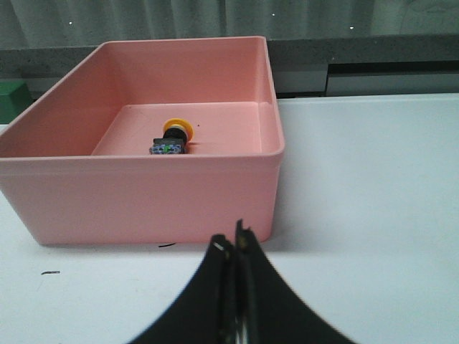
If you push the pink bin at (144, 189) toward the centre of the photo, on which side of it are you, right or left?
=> left
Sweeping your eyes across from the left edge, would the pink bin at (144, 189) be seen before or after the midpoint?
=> before
